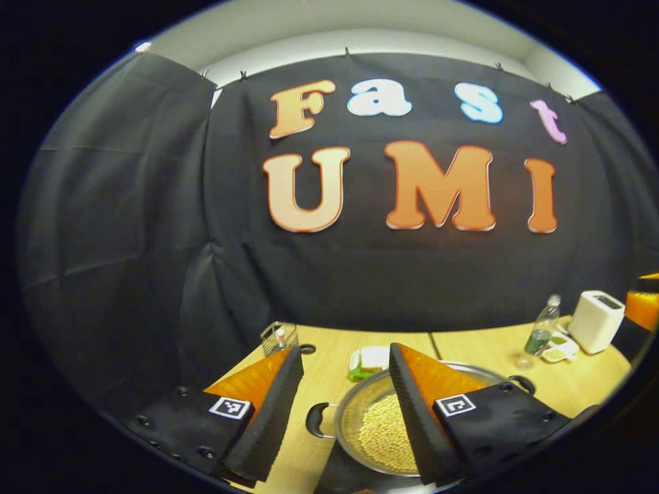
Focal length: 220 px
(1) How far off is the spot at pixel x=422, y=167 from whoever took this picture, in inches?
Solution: 22.6 in.
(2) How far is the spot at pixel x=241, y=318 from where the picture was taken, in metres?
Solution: 0.773 m.
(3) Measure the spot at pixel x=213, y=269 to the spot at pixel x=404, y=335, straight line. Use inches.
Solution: 28.6 in.
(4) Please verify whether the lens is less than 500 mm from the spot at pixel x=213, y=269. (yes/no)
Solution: No.
